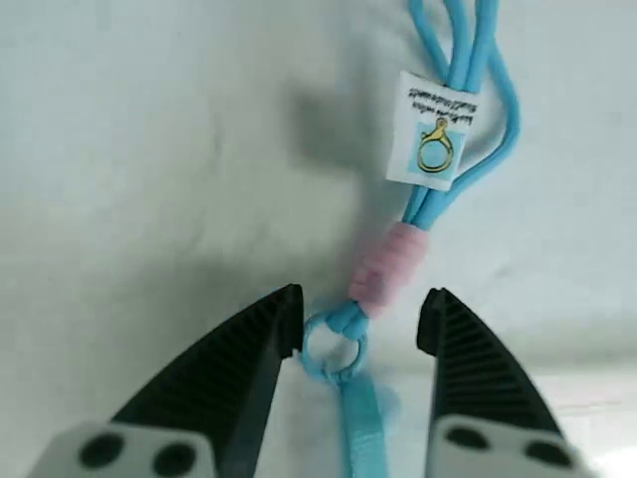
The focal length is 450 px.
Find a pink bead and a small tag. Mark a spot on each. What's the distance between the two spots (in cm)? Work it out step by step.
Pink bead: at (385, 269), depth ~ 15.9 cm
Small tag: at (434, 115), depth ~ 15.2 cm
Difference across the image ~ 5.5 cm
Depth difference = 15.9 - 15.2 = 0.7 cm
Distance = sqrt(difference across the image**2 + depth difference**2) = sqrt(5.5**2 + 0.7**2) = 5.5 cm
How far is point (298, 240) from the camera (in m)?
0.172
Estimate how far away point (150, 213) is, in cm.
17.5
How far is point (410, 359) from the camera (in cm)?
17.0
